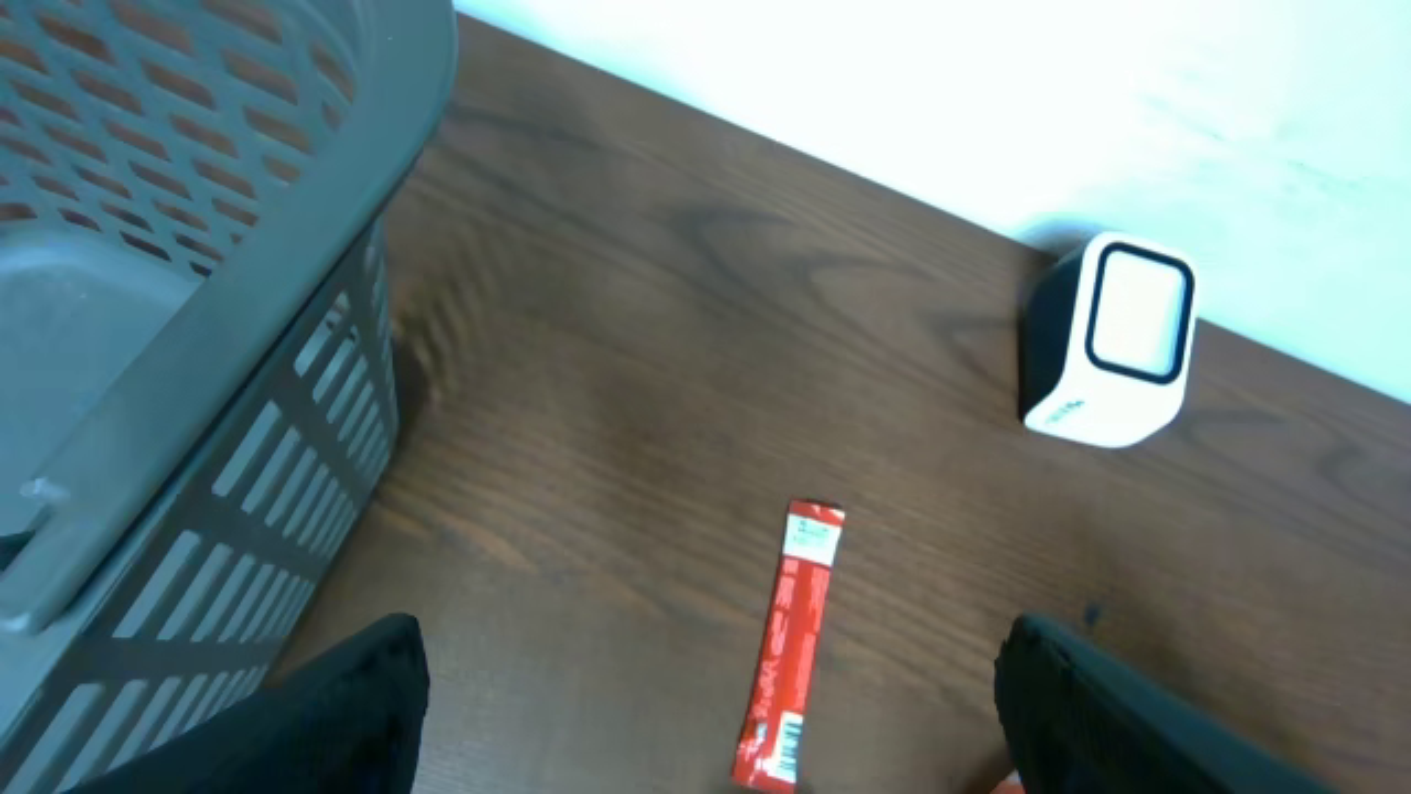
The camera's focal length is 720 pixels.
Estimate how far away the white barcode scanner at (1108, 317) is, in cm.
47.9
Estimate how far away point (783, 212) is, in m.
0.515
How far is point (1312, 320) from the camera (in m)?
0.551
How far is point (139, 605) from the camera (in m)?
0.205
